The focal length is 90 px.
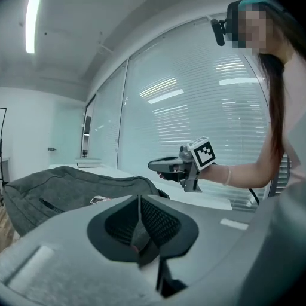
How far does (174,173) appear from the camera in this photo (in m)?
0.272

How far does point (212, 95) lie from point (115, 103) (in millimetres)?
1002

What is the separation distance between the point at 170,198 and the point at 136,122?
24.52 inches

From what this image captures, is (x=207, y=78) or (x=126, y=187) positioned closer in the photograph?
(x=126, y=187)

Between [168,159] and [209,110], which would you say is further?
[209,110]

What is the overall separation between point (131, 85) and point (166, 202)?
42.25 inches

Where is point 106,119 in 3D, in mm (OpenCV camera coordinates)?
(-618, -462, 1073)

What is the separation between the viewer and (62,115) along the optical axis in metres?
1.584

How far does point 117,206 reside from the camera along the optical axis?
75 millimetres

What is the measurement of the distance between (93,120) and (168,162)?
6.063ft

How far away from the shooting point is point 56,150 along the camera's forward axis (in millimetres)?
1535

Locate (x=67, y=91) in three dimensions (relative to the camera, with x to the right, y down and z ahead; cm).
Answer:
(-237.5, -180.8, 157.6)

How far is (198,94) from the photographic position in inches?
17.48

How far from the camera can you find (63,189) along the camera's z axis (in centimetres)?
18.1

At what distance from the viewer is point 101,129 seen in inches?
45.30

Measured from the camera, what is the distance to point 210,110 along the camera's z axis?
16.31 inches

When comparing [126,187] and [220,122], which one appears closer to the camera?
[126,187]
